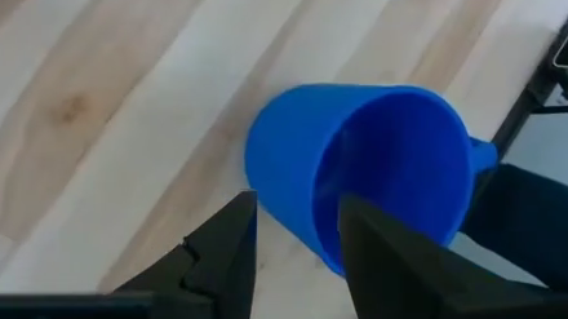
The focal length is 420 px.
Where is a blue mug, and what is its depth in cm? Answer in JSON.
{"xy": [371, 141], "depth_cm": 24.5}
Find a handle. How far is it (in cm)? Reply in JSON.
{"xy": [483, 150], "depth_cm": 21.7}
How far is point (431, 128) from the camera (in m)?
0.199
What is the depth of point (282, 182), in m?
0.190
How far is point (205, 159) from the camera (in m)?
0.240
